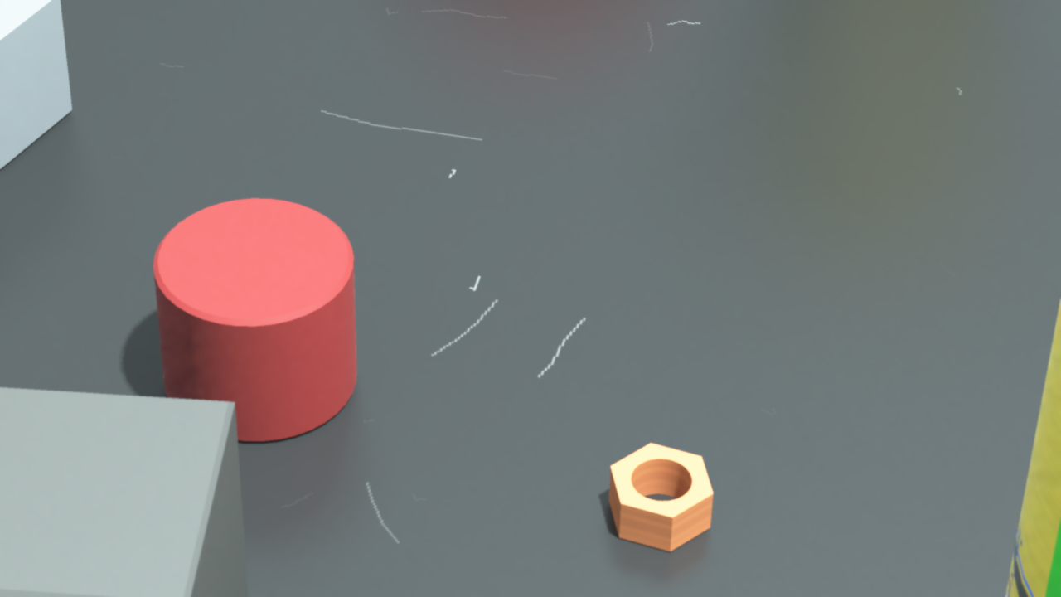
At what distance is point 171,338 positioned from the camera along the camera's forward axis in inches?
19.20

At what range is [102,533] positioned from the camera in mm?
394

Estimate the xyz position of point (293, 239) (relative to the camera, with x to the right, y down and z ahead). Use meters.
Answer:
(-0.042, -0.011, 0.494)

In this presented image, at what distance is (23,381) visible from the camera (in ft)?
1.662

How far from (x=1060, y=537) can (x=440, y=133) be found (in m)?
0.228

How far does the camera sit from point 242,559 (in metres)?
0.435

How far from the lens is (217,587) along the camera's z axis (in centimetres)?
41.1

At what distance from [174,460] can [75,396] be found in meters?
0.021

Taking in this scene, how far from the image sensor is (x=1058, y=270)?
53.6 cm

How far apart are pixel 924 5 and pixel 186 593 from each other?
27.7cm

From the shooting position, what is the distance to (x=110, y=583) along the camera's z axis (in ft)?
1.270

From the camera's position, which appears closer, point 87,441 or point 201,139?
point 87,441

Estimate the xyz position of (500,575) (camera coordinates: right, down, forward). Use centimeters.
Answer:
(-0.5, 4.7, 47.1)

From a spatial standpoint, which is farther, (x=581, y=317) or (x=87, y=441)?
(x=581, y=317)

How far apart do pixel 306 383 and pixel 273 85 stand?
0.352 feet

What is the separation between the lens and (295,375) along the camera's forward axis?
48.6 centimetres

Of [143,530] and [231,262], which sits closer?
[143,530]

